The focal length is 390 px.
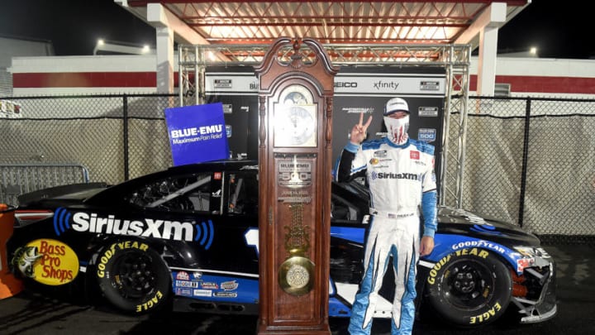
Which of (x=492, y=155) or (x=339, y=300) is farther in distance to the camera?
(x=492, y=155)

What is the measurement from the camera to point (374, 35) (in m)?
9.56

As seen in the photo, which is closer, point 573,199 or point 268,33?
point 573,199

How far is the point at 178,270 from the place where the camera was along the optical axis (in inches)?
127

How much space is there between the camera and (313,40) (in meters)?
2.60

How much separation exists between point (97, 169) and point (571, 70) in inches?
546

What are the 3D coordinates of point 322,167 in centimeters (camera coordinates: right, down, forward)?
(17, 0, 270)

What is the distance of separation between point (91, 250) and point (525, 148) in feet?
19.3

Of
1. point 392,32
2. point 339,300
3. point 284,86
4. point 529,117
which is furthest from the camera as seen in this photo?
point 392,32

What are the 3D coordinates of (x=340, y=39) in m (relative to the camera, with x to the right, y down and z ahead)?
(1.08, -3.20, 9.85)

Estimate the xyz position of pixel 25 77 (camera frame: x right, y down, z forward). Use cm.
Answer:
(-1012, -335, 1466)

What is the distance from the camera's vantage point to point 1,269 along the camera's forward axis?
3.77 metres

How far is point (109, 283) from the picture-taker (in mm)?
3389

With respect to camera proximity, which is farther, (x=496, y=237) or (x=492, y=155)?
(x=492, y=155)

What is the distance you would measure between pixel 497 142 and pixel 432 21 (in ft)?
10.4

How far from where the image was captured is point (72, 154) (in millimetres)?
7000

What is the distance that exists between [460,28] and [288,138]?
7304 mm

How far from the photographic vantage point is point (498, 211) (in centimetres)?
623

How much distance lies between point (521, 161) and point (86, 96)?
6972 millimetres

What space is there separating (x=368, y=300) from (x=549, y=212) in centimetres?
470

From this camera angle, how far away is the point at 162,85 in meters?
7.89

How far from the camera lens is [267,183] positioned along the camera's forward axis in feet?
8.82

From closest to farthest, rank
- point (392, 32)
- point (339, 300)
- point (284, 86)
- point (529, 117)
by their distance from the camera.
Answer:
point (284, 86), point (339, 300), point (529, 117), point (392, 32)
